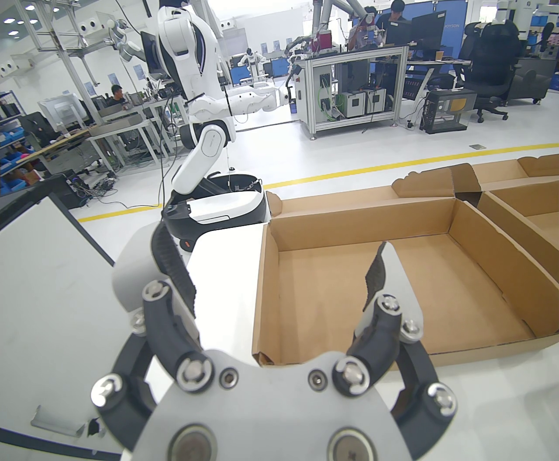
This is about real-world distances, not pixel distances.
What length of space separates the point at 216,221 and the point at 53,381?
1042mm

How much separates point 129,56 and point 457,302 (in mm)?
3565

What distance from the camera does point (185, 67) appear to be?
86.2 centimetres

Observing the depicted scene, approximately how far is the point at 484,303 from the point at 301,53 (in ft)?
11.883

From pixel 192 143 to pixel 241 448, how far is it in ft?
4.531

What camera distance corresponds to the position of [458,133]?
2.286 metres

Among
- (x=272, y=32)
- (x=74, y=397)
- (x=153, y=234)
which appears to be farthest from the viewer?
(x=272, y=32)

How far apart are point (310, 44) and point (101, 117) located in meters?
3.207

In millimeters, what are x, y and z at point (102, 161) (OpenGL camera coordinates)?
(-2760, 1166, -3257)

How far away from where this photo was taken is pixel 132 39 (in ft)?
8.718

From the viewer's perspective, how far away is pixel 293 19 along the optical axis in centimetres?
395.5

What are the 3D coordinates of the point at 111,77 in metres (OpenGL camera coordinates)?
(-3.322, 3.208, -3.992)

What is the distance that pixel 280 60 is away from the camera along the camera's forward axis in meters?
4.506

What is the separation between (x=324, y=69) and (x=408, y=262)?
292.0 centimetres

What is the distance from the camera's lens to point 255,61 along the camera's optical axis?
4.462m

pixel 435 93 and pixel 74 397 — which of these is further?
pixel 435 93

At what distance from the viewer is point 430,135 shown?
7.727 feet

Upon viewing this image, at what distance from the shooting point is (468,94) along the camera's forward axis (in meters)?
2.185

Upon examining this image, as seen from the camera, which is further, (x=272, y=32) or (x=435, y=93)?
(x=272, y=32)

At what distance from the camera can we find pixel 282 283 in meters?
0.329

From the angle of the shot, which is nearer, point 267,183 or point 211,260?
point 211,260

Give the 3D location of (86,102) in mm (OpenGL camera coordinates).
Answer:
(-2756, 1943, -2868)

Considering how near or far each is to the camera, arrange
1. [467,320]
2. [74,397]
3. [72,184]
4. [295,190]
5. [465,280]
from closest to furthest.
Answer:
1. [467,320]
2. [465,280]
3. [74,397]
4. [295,190]
5. [72,184]
